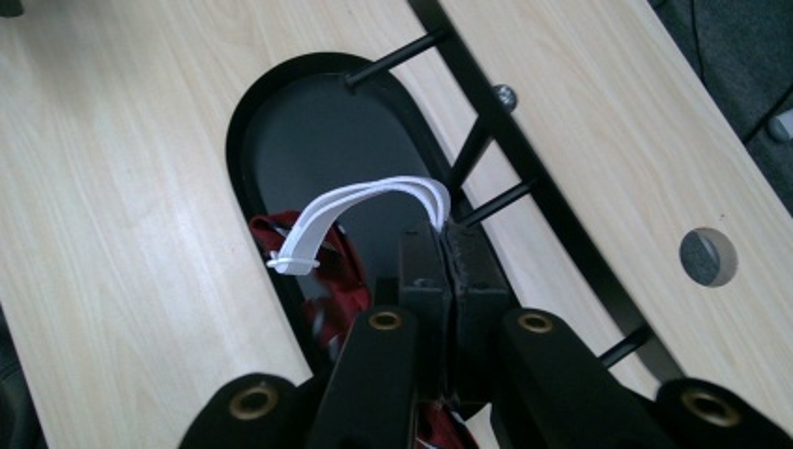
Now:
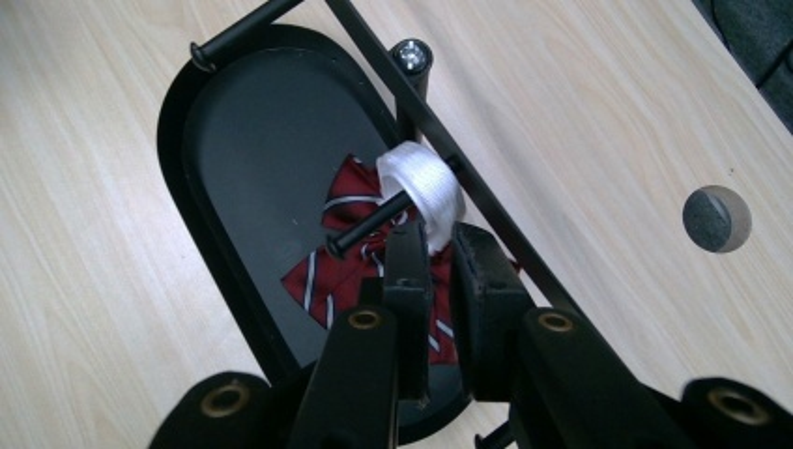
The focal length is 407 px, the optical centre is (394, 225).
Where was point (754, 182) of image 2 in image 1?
[741, 228]
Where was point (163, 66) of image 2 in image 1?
[231, 78]
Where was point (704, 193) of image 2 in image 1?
[697, 234]
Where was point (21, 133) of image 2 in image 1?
[96, 126]
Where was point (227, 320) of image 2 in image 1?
[270, 310]
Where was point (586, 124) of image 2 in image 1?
[600, 164]
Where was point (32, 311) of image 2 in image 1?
[88, 288]
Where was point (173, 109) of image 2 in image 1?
[241, 118]
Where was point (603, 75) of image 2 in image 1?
[616, 124]
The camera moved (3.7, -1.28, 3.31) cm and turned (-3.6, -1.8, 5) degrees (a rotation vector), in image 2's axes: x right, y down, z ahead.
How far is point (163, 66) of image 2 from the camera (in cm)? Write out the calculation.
In image 1: (231, 78)
Lens distortion: small
Without the rotation = (231, 78) rotated by (3.6, 1.8, -5) degrees = (229, 65)
Shift in x = 229 − 163 = 66 px
Pixels from centre = 229 − 394 = -165 px
Depth = (focal length × move right − pixels from centre × move ahead) / shift = (407 × 3.7 − (-165) × 3.31) / 66 = (1505.9 − (-546.15)) / 66 = 2052.05 / 66 = 31.1 cm
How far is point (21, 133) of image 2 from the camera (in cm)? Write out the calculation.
In image 1: (96, 126)
Lens distortion: small
Without the rotation = (96, 126) rotated by (3.6, 1.8, -5) degrees = (102, 127)
Shift in x = 102 − 21 = 81 px
Pixels from centre = 102 − 394 = -292 px
Depth = (focal length × move right − pixels from centre × move ahead) / shift = (407 × 3.7 − (-292) × 3.31) / 81 = (1505.9 − (-966.52)) / 81 = 2472.42 / 81 = 30.5 cm
